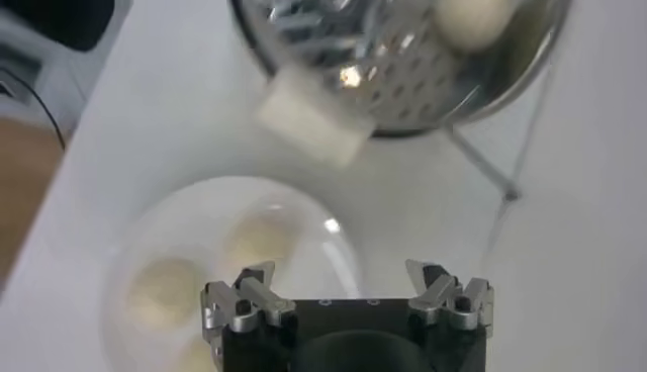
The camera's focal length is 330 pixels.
Prompt: What's the camera depth reading for the plate @ (x=304, y=206)?
Response: 42.8 cm.

Prompt: what is distance of pixel (x=172, y=124) to the camera
Response: 40.2 cm.

Prompt: How far is the steamer @ (x=404, y=82) from me, looking through this camera?
Response: 32.3 cm.

Prompt: Give me the range from the camera to pixel (x=416, y=255).
Response: 49.6 cm.

Prompt: Quick one: depth of pixel (x=304, y=228)?
Response: 43.8 cm.

Prompt: At what distance from the camera does pixel (x=174, y=256) appear?
Response: 40.0 cm.

Prompt: Say the depth of pixel (x=427, y=196).
Response: 49.9 cm.

